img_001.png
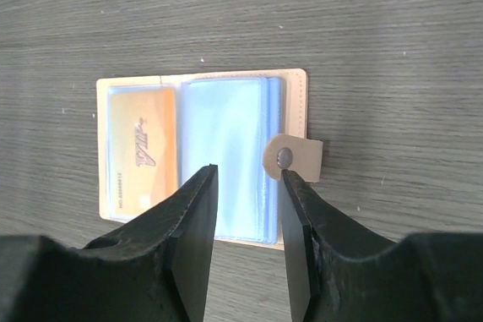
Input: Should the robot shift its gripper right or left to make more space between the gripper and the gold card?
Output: right
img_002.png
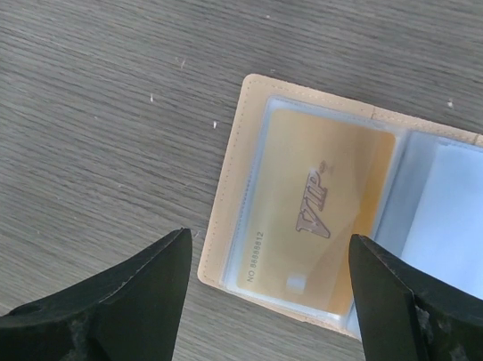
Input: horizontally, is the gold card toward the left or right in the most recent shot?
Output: right
